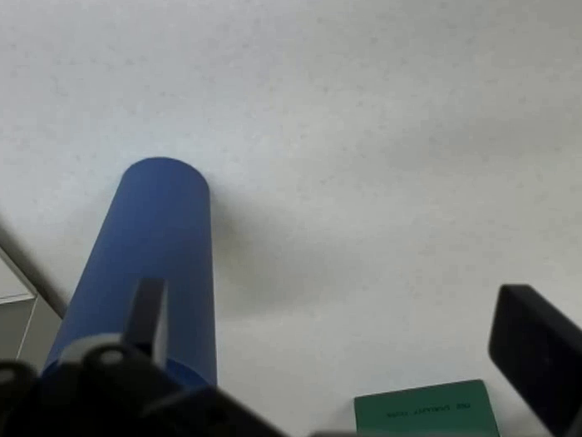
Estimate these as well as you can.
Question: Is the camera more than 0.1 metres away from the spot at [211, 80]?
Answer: Yes.

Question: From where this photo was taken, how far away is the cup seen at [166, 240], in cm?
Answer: Approx. 31.2 centimetres.

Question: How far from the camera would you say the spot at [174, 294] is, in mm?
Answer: Approx. 285 millimetres.

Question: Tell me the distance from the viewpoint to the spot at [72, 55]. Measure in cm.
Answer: Approx. 32.4 centimetres.

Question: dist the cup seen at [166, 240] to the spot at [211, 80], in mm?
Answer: Approx. 94 millimetres.

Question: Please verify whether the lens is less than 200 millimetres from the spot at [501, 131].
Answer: No.

